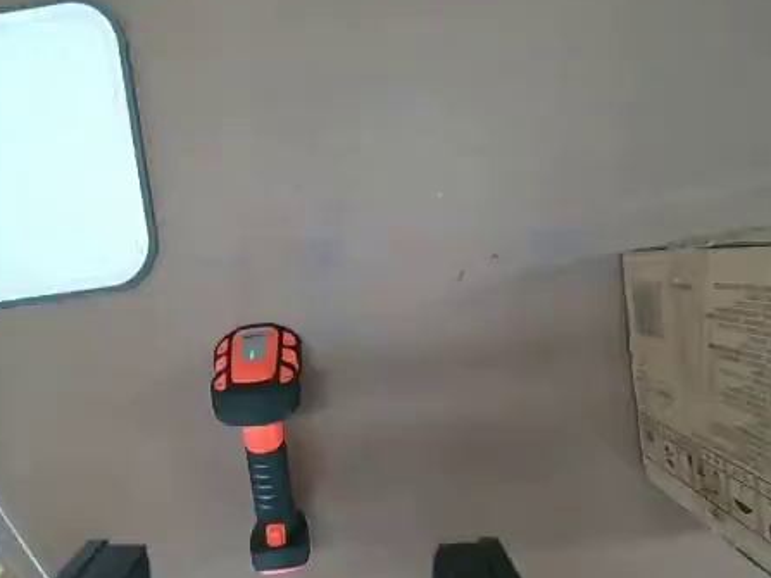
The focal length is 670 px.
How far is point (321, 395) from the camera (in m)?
0.590
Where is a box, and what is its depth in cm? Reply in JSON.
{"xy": [756, 326], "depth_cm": 37.4}
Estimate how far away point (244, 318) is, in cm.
58.5
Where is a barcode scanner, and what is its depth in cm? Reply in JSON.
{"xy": [257, 358], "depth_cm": 51.5}
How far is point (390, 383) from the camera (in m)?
0.586
